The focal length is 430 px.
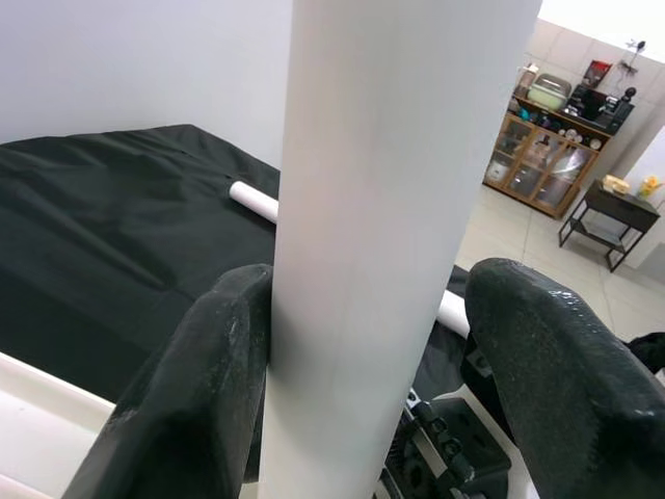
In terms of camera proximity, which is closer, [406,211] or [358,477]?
[406,211]

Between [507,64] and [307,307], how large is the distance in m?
0.05

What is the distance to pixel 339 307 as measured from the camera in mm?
76

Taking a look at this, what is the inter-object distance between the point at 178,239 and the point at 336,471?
40.0 centimetres

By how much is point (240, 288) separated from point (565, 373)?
56mm

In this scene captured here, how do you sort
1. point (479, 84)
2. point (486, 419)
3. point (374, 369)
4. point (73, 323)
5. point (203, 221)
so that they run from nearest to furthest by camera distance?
point (479, 84), point (374, 369), point (486, 419), point (73, 323), point (203, 221)

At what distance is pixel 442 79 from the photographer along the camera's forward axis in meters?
0.06

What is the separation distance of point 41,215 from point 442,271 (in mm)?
457

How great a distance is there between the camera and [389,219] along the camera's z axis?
0.07 meters

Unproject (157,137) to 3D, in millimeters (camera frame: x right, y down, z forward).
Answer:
(-284, -172, 667)

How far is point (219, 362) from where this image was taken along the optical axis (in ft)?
0.20

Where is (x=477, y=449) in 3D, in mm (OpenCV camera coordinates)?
(55, 79, 165)

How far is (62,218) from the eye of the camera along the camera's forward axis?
1.382ft

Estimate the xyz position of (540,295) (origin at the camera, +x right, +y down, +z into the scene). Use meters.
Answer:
(0.036, 0.009, 0.075)

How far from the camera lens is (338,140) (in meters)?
0.06

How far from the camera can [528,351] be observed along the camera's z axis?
0.244 feet

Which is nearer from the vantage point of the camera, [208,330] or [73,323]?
[208,330]

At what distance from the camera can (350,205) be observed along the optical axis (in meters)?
0.07

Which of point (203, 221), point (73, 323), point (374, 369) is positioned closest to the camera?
point (374, 369)

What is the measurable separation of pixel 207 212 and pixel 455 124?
1.615ft

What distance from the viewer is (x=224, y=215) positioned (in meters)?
0.53

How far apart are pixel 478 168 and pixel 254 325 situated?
48mm

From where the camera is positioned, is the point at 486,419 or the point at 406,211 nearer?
the point at 406,211
